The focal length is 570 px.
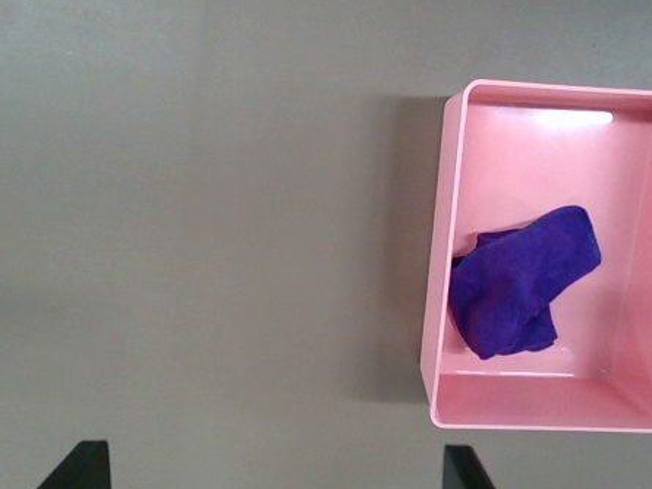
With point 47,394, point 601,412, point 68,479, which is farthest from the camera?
point 47,394

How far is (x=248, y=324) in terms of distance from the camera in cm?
61.1

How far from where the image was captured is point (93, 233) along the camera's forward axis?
582 mm

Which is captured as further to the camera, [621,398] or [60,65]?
[621,398]

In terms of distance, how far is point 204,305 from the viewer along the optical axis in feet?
1.981

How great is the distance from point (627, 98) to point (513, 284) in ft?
0.657

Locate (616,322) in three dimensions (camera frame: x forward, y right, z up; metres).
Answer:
(0.628, 0.322, -0.087)

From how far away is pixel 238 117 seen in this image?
56.3 cm

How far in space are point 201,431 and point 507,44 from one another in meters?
0.524

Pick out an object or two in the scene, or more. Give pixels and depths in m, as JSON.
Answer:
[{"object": "pink bin", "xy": [441, 292], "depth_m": 0.528}, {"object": "purple cloth", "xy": [525, 277], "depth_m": 0.572}]

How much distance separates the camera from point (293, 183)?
22.82 inches

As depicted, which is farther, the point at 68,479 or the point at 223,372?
the point at 223,372

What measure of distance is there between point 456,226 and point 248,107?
246mm

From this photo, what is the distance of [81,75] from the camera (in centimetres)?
54.8

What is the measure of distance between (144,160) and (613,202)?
48.8 cm

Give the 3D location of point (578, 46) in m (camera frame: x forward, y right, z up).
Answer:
(0.563, 0.250, 0.197)

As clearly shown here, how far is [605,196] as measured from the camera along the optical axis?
597mm

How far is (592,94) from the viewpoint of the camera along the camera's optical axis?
0.501m
